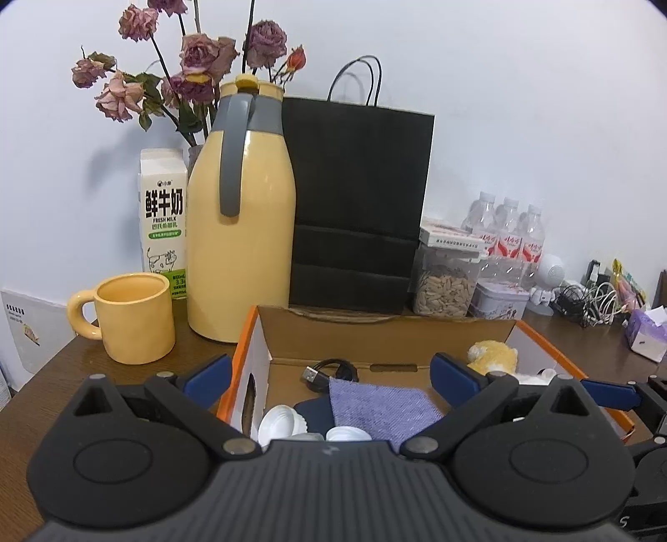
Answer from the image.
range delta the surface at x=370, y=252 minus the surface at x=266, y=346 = 16 centimeters
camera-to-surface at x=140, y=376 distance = 27 centimeters
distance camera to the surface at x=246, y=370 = 23 centimeters
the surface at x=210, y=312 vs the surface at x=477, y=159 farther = the surface at x=477, y=159
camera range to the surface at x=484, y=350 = 29 centimeters
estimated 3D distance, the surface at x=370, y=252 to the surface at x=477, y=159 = 31 centimeters
